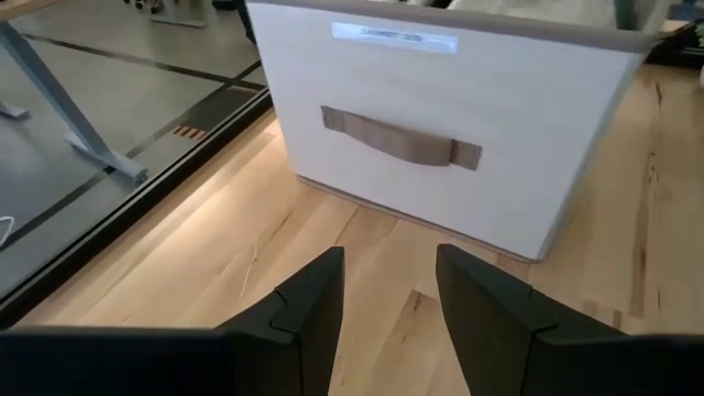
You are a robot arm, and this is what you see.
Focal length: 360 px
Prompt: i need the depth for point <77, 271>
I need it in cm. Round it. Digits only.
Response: 37

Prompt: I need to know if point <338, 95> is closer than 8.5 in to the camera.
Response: No

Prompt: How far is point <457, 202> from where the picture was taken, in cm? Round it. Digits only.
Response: 34

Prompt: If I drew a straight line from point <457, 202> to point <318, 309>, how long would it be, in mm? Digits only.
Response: 289

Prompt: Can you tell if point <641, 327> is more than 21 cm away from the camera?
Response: Yes

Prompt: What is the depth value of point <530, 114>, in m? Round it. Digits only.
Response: 0.24

